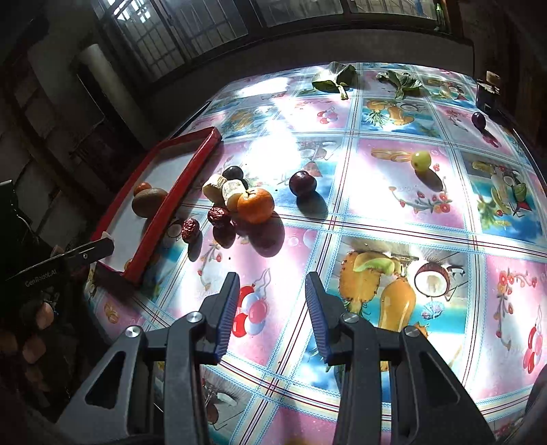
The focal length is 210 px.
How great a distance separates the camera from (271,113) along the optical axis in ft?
1.19

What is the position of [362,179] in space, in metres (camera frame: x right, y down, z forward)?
(0.095, -0.049, 0.202)

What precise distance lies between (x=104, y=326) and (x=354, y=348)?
1.007 feet

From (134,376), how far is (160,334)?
27mm

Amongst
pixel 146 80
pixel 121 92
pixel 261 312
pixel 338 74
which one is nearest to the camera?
pixel 261 312

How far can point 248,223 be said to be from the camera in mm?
218

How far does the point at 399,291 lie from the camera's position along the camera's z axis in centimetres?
13.0

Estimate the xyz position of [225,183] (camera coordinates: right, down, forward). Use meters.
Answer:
(-0.051, -0.048, 0.231)

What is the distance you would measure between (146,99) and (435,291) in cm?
230.8

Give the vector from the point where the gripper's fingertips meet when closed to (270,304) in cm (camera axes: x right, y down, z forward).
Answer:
(-0.1, 2.6, 3.1)

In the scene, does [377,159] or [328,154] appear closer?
[377,159]

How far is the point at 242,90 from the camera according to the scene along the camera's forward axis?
51.2 cm

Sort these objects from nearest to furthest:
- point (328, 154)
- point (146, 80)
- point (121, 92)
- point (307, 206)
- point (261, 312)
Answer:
1. point (261, 312)
2. point (307, 206)
3. point (328, 154)
4. point (121, 92)
5. point (146, 80)

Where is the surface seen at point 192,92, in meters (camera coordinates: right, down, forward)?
(-0.631, -1.079, 1.370)

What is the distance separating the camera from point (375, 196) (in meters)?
0.18

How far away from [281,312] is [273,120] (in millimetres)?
313

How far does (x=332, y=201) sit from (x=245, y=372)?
17.0cm

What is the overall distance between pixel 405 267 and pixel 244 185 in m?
0.20

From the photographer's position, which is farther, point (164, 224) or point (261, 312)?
point (164, 224)

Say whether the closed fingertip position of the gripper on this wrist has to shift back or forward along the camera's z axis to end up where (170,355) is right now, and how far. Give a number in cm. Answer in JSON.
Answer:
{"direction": "back", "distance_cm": 7.5}

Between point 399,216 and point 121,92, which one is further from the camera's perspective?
point 121,92

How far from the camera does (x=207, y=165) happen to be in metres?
0.32

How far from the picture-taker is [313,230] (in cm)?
18.7

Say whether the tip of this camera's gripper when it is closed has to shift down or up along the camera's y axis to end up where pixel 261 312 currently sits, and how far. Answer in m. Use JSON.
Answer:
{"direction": "down", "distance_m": 0.032}

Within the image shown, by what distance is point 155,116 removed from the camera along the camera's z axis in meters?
1.63

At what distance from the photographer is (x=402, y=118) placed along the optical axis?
240mm

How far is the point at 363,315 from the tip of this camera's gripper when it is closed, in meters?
0.07
